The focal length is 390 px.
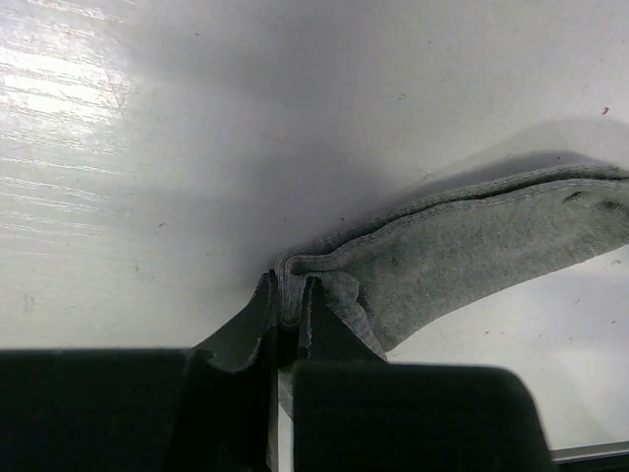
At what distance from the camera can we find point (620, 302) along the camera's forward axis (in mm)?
237

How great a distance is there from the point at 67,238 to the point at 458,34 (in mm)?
140

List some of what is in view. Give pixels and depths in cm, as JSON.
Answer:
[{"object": "grey sock", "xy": [473, 251], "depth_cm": 17.0}, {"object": "table", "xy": [197, 147], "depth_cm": 11.8}]

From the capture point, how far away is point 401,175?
142 mm

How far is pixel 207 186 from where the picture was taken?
126mm

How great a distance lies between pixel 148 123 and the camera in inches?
4.36

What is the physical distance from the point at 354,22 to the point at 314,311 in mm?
82

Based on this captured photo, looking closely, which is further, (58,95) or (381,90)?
(381,90)

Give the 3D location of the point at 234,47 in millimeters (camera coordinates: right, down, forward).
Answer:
(-22, -52, 105)

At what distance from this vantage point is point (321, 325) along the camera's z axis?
0.09 metres

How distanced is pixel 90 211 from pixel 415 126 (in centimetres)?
11.1

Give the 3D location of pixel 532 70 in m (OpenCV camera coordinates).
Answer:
(0.075, -0.058, 0.130)

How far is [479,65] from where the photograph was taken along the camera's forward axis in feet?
0.41

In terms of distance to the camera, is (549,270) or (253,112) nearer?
(253,112)

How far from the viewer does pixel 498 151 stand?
147 millimetres

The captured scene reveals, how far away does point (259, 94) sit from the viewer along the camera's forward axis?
114mm

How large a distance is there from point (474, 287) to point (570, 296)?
0.264 ft

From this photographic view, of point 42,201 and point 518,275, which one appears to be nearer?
point 42,201
